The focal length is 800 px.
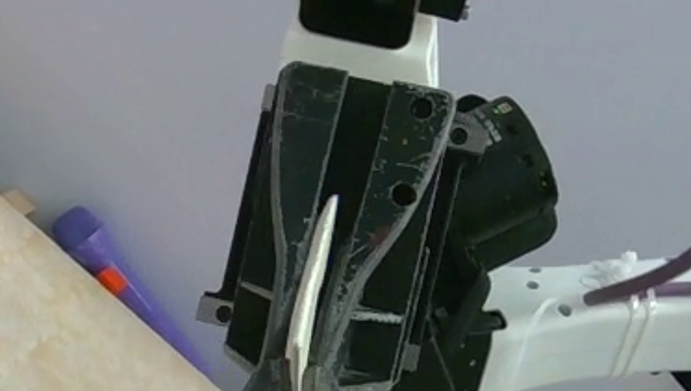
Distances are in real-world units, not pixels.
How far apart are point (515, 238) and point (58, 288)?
1.520ft

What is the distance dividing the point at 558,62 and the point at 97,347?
19.33 inches

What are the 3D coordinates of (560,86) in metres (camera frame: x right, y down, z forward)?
(0.199, -0.100, 0.776)

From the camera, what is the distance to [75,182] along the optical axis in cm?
79.7

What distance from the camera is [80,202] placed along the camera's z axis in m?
0.80

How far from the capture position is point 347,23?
29.3 cm

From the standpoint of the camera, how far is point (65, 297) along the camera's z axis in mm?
690

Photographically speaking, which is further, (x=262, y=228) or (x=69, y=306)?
(x=69, y=306)

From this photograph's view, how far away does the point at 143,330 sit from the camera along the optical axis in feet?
2.48

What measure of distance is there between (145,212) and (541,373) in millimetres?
504

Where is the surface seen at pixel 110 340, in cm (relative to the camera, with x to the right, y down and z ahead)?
(-21.1, 12.9, 69.5)

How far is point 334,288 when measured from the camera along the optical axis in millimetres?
218

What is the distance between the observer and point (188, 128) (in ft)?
2.58

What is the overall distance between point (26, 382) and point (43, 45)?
13.61 inches

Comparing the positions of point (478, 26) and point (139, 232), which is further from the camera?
point (139, 232)

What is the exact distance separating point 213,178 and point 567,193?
0.35 m

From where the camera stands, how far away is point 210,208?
31.82 inches

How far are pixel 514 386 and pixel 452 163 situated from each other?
16.8 cm

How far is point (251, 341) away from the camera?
259mm

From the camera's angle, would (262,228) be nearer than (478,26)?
Yes

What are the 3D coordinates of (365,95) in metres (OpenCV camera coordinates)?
(0.006, -0.033, 0.273)

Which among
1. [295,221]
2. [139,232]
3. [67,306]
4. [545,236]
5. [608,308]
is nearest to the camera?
[295,221]

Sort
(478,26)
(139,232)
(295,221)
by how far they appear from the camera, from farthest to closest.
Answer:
1. (139,232)
2. (478,26)
3. (295,221)
